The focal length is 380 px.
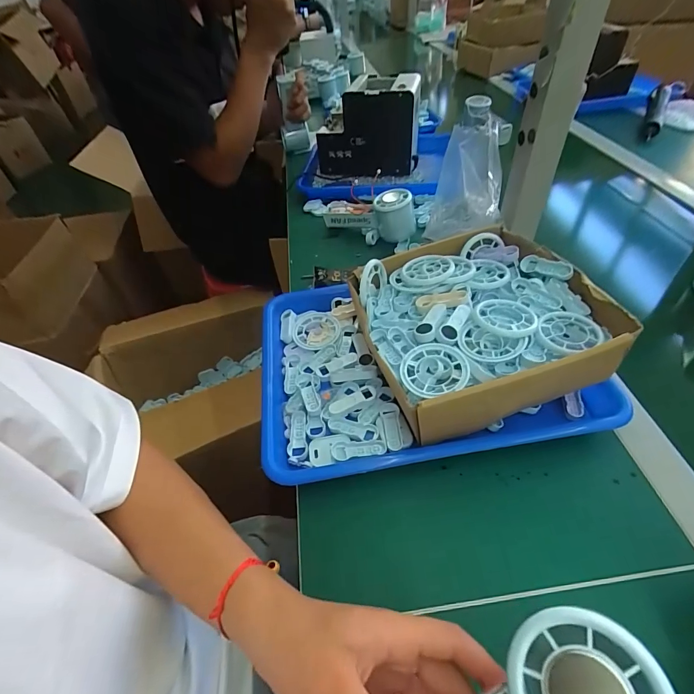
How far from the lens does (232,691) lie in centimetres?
28.7

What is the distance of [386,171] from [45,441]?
68.1 centimetres

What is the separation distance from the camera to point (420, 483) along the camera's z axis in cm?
34.4

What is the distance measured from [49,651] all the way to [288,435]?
0.714ft

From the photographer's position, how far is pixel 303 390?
39.7 cm

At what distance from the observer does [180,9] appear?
0.699 meters

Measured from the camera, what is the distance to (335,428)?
37.5cm

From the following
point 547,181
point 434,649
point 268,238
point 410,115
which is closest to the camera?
point 434,649

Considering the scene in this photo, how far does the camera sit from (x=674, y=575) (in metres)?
0.274

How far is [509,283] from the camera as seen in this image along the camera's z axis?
0.385m

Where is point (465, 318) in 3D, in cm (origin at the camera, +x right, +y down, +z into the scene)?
(11.2, -2.7, 35.9)

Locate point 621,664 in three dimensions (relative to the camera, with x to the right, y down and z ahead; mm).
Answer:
(109, 126, 150)

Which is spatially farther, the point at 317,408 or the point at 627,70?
the point at 627,70

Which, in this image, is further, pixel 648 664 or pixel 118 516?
pixel 118 516

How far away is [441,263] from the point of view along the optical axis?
409 mm

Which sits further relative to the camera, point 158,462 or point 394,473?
point 394,473

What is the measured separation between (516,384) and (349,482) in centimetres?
17.2

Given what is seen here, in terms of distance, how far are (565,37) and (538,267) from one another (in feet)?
0.660

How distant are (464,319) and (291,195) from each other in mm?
487

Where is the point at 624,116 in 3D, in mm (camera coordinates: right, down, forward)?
(545, -455, 747)

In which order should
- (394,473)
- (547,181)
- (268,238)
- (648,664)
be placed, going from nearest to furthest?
1. (648,664)
2. (394,473)
3. (547,181)
4. (268,238)

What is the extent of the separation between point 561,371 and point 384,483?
0.180m

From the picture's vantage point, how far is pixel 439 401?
29.8 cm
